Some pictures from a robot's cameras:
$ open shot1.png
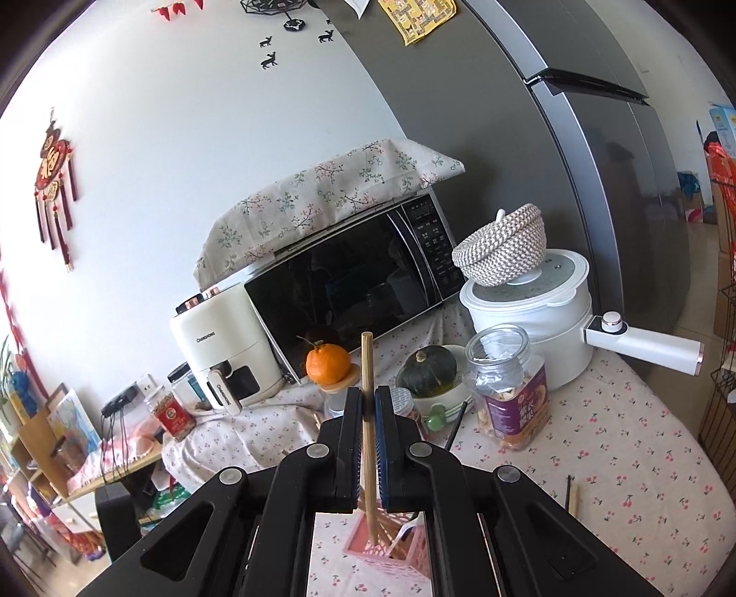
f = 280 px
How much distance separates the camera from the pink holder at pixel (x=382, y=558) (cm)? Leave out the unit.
20.3
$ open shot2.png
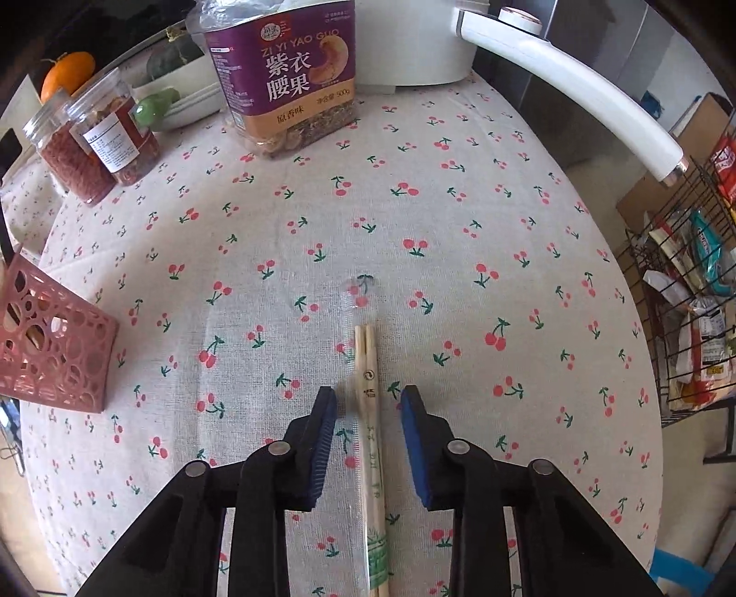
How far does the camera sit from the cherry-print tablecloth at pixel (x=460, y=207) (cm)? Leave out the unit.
16.3
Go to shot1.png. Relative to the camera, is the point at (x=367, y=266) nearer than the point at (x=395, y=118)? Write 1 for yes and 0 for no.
1
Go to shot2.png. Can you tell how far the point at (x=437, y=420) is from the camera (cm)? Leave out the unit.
9.2
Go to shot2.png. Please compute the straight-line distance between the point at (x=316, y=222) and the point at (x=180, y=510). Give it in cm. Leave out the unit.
15.5
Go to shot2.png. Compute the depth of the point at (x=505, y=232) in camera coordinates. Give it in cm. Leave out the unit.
15.8
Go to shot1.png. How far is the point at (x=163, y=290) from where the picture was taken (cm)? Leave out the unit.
77.2
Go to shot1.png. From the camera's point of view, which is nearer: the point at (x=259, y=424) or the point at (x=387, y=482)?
point at (x=387, y=482)
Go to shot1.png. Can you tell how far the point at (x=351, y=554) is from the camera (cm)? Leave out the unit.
21.5
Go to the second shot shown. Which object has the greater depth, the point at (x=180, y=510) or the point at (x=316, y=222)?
point at (x=316, y=222)
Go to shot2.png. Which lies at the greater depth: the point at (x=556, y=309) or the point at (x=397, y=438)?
point at (x=556, y=309)
